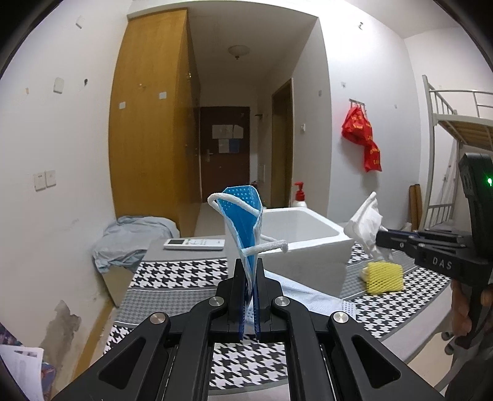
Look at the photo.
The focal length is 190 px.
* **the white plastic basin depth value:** 241 millimeters
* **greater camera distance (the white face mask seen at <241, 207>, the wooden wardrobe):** the wooden wardrobe
